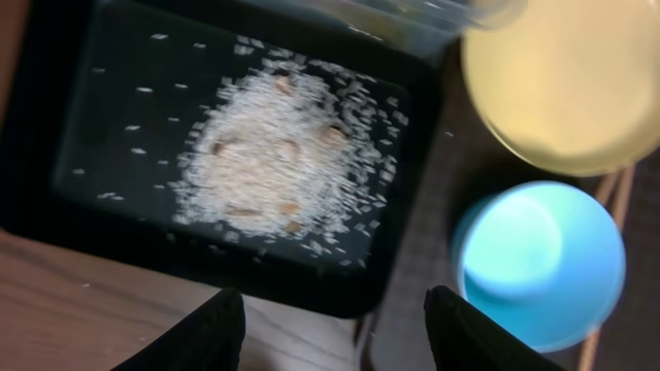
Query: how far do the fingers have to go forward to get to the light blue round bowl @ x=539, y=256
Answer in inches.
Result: 6.1 in
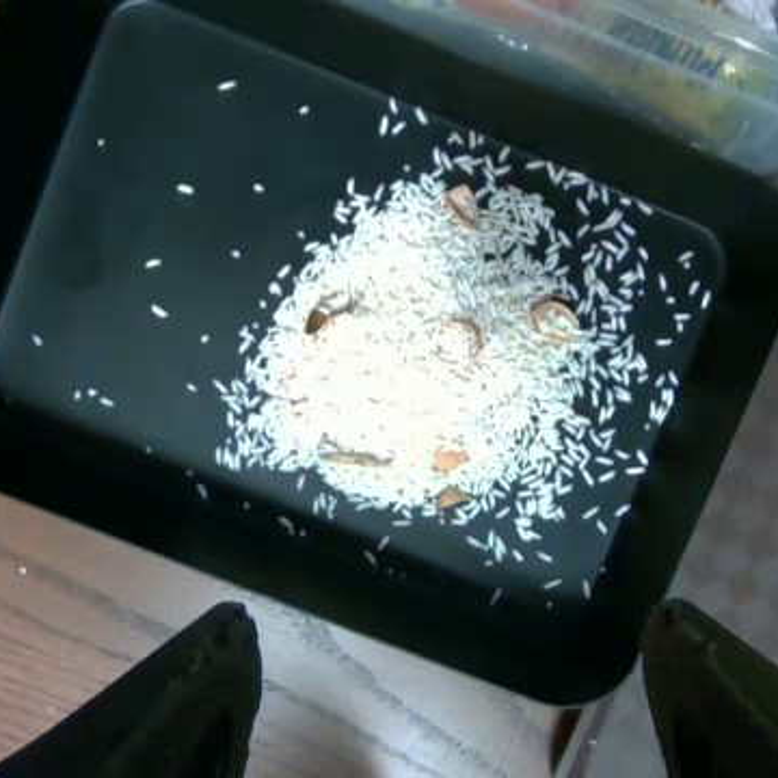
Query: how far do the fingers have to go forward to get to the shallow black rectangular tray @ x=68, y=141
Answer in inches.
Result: 7.9 in
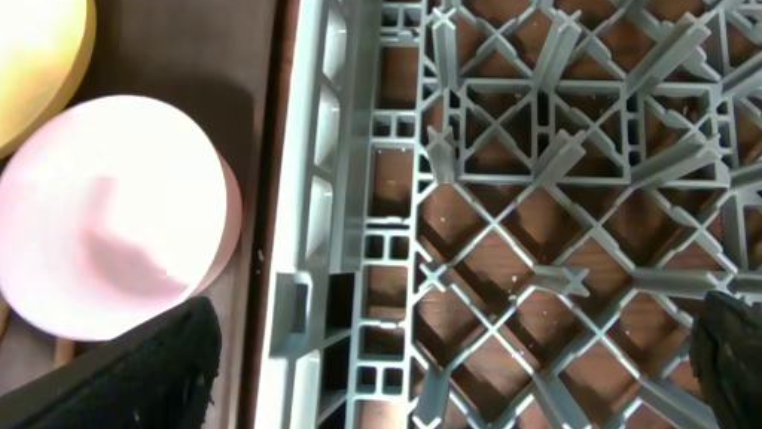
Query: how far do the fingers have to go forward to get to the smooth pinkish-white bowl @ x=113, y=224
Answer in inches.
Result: 6.4 in
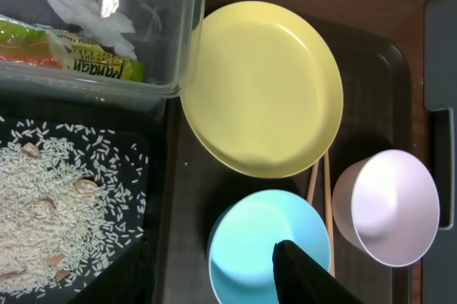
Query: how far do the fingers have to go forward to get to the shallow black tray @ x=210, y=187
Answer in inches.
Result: 7.3 in
